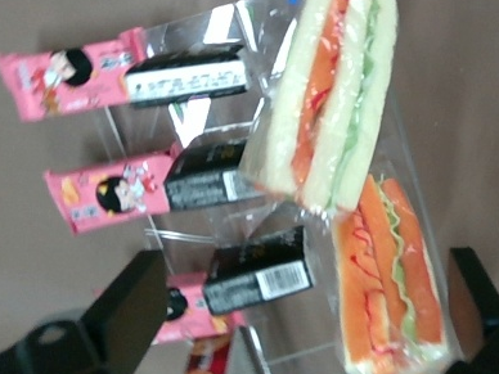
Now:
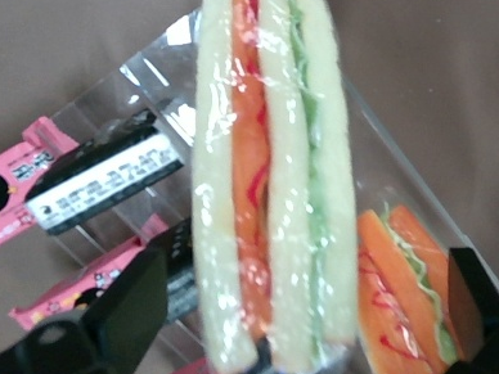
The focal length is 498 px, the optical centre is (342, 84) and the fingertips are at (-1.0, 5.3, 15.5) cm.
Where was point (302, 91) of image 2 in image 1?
[365, 54]
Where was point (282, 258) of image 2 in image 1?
[326, 138]
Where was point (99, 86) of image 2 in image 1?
[181, 23]
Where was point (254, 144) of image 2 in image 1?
[324, 74]
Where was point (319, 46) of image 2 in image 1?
[385, 32]
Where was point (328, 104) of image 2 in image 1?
[380, 68]
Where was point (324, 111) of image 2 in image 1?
[376, 71]
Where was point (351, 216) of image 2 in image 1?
[374, 140]
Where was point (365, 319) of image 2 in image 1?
[344, 241]
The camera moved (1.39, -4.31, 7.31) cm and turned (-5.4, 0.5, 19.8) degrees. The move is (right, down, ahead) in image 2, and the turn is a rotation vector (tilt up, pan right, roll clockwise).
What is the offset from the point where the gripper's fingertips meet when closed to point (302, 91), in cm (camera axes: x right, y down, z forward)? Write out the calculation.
In image 1: (365, 54)
Lens distortion: small
With the camera's turn undone = (365, 54) rotated by (5.4, -0.5, -19.8) degrees = (341, 2)
Disparity in y = 2 - 91 = -89 px
Pixels from centre = 2 - 84 = -82 px
Depth = (focal length × move down - pixels from centre × move ahead) / disparity = (498 × (-4.31) - (-82) × 7.31) / (-89) = (-2146.38 - (-599.42)) / (-89) = -1546.96 / (-89) = 17.4 cm
Right of the camera = (x - centre x) × depth / focal length = (302 - 342) × 17.4 / 498 = -1.4 cm
Down from the camera = (y - centre y) × depth / focal length = (91 - 84) × 17.4 / 498 = 0.2 cm
Offset = (right, down, depth) - fingertips = (-1.4, 0.2, 17.4) - (-1.0, 5.3, 15.5) = (-0.4, -5.1, 1.9) cm
Would the fingertips close on that exact spot? no
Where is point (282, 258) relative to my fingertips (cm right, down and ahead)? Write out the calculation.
In image 1: (326, 138)
Lens distortion: small
With the camera's turn undone = (326, 138) rotated by (5.4, -0.5, -19.8) degrees = (333, 95)
Disparity in y = 95 - 258 = -163 px
Pixels from centre = 95 - 84 = 11 px
Depth = (focal length × move down - pixels from centre × move ahead) / disparity = (498 × (-4.31) - 11 × 7.31) / (-163) = (-2146.38 - 80.41) / (-163) = -2226.79 / (-163) = 13.7 cm
Right of the camera = (x - centre x) × depth / focal length = (282 - 342) × 13.7 / 498 = -1.7 cm
Down from the camera = (y - centre y) × depth / focal length = (258 - 84) × 13.7 / 498 = 4.8 cm
Offset = (right, down, depth) - fingertips = (-1.7, 4.8, 13.7) - (-1.0, 5.3, 15.5) = (-0.7, -0.5, -1.8) cm
Would the fingertips close on that exact spot? yes
